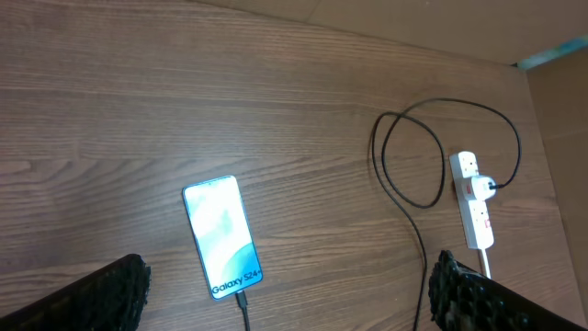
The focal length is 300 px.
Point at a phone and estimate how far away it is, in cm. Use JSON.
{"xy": [215, 207], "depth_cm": 41.8}
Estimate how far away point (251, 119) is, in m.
0.47
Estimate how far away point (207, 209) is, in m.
0.41
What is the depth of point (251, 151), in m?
0.47
